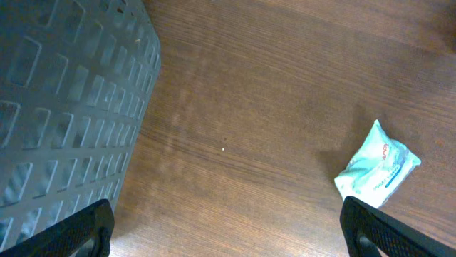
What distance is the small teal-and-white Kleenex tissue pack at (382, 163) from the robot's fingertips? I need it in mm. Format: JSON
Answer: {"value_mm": 293}
